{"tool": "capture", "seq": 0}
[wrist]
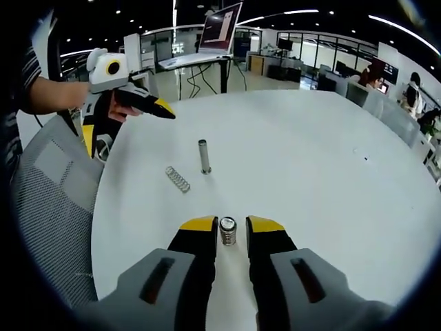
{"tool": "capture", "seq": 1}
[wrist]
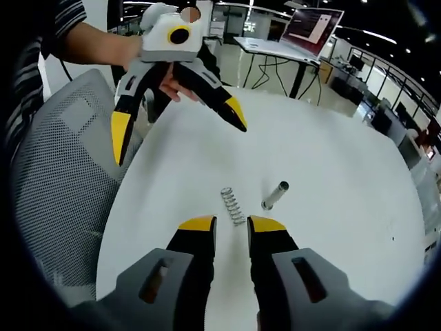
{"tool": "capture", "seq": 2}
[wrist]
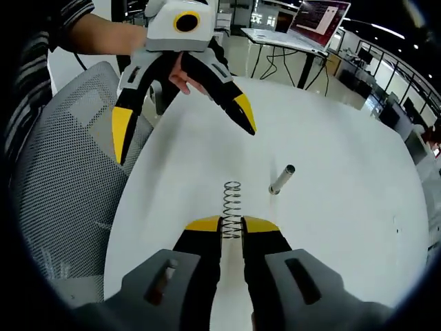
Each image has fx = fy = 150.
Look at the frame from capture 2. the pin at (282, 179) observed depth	6.6 inches
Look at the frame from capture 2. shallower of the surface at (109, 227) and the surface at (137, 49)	The surface at (137, 49)
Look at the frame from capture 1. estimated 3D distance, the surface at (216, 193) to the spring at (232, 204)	1.1 inches
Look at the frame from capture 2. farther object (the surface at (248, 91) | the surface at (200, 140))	The surface at (248, 91)
